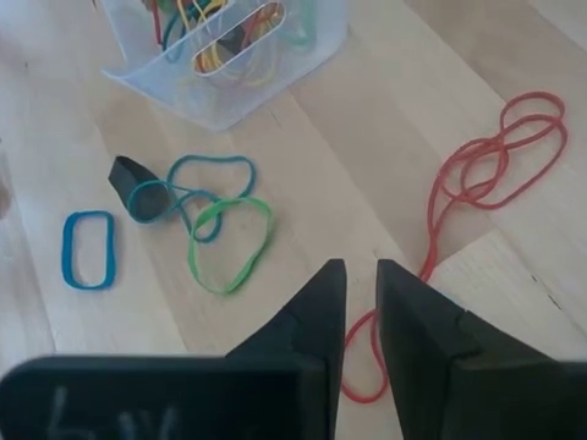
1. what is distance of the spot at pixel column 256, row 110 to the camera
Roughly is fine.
Maybe 0.27m.
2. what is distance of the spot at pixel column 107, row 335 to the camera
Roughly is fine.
Maybe 0.27m.
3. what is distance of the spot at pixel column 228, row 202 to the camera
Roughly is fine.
Maybe 0.26m.
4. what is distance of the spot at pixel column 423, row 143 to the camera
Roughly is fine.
Maybe 0.22m.
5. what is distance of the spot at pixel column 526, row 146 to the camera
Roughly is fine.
Maybe 0.20m.
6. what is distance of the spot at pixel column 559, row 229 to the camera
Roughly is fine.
Maybe 0.18m.
